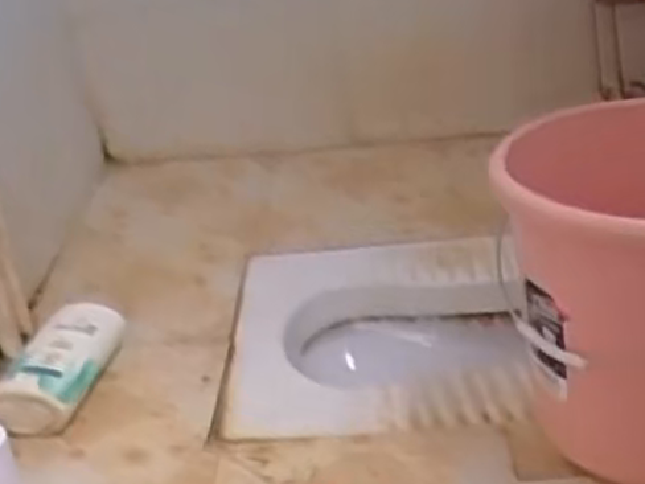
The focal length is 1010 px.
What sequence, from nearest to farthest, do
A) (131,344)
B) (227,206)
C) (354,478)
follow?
1. (354,478)
2. (131,344)
3. (227,206)

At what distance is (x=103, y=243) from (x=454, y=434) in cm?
69.2

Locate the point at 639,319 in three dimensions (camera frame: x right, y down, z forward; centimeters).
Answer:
(25.2, 6.1, 80.0)

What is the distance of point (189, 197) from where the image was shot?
170.2 cm

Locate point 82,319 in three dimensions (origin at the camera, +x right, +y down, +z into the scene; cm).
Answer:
(-29.0, 9.3, 124.0)

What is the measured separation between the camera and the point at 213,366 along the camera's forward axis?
1225 mm

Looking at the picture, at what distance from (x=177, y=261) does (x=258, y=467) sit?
509mm

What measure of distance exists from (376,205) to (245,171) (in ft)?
0.986

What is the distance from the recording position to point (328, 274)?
1419 millimetres

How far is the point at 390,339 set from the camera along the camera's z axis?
4.489ft

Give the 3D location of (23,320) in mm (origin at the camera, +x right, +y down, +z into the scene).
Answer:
(-379, 99, 1302)

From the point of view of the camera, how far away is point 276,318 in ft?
4.420

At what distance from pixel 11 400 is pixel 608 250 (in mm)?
673

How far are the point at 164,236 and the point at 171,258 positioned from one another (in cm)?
6.7

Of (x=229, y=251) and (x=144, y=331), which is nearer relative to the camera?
(x=144, y=331)

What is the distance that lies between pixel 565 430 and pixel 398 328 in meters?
0.431

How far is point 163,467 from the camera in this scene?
1063 mm

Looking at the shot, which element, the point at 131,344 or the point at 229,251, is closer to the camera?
the point at 131,344

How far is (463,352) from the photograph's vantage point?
135.5 centimetres

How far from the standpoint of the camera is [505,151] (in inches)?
37.81

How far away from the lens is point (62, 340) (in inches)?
47.12

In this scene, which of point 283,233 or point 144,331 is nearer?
point 144,331

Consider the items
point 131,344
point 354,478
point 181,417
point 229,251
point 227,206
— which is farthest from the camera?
point 227,206
